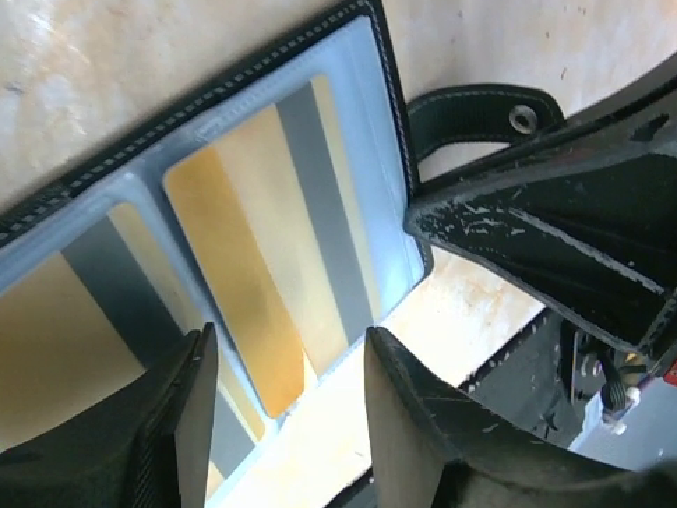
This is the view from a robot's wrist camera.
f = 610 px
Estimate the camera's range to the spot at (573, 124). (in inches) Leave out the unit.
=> 6.9
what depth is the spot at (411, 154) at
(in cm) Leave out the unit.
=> 19.3
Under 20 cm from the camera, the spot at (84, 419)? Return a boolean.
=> True
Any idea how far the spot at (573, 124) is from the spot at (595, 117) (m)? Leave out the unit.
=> 0.006
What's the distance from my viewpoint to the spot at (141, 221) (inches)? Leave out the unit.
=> 5.2
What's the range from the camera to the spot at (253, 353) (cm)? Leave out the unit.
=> 16.6
